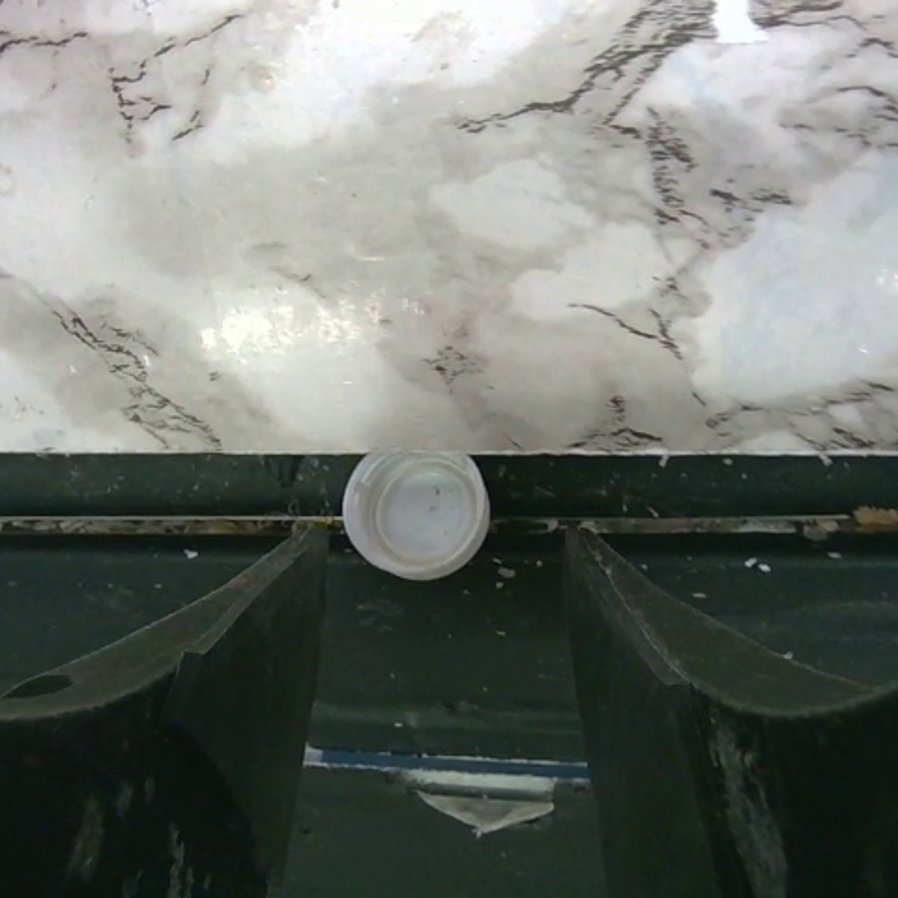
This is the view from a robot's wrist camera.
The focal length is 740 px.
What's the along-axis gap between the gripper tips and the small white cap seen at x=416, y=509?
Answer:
About 0.4 in
